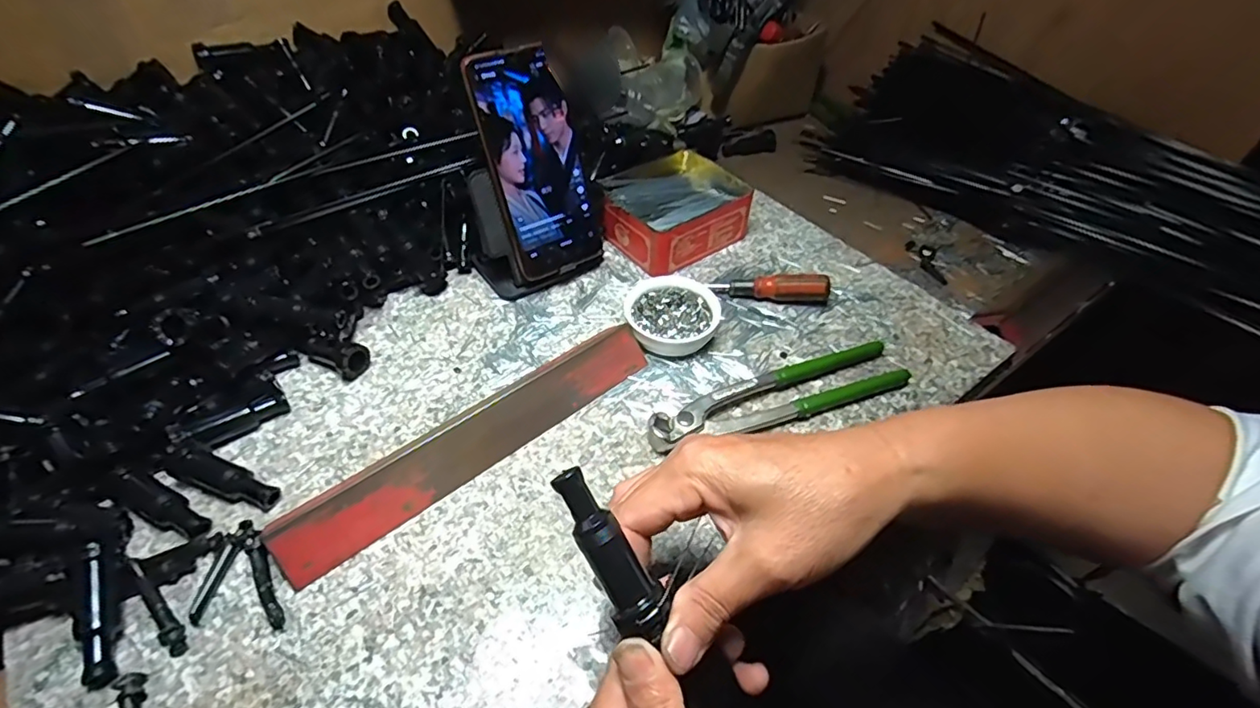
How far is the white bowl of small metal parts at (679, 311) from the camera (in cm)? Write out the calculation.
Edges: (624, 315), (722, 315)
Physical span ≈ 7.7 cm
Span in pixels = 722 - 624 = 98 px
Focal length ≈ 570 px
Distance from the camera = focal length * physical span / span in pixels = 570 * 7.7 / 98 = 44.8 cm
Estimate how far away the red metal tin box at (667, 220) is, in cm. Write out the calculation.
Edges: (604, 211), (750, 211)
Physical span ≈ 13.7 cm
Span in pixels = 750 - 604 = 146 px
Distance from the camera = focal length * physical span / span in pixels = 570 * 13.7 / 146 = 53.5 cm
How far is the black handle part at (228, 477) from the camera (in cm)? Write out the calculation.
Edges: (167, 454), (277, 502)
Physical span ≈ 7.3 cm
Span in pixels = sqrt((277 - 167)^2 + (502 - 454)^2) = 120 px
Distance from the camera = focal length * physical span / span in pixels = 570 * 7.3 / 120 = 34.7 cm
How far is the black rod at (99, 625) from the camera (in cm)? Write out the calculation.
Edges: (95, 543), (100, 689)
Physical span ≈ 7.3 cm
Span in pixels = sqrt((100 - 95)^2 + (689 - 543)^2) = 146 px
Distance from the camera = focal length * physical span / span in pixels = 570 * 7.3 / 146 = 28.5 cm
